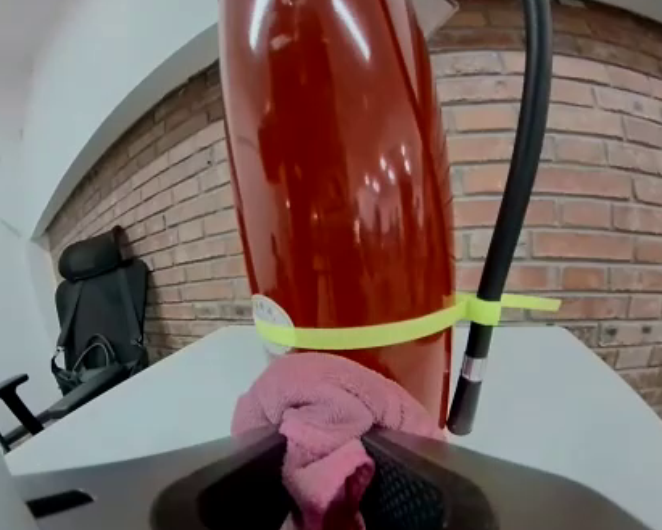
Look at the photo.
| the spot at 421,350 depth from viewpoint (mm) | 117 |
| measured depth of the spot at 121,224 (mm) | 778 |
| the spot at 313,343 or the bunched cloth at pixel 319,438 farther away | spot at 313,343 |
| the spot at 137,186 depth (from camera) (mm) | 710 |
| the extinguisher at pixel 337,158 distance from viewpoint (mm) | 103 |
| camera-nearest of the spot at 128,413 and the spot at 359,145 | spot at 359,145 |
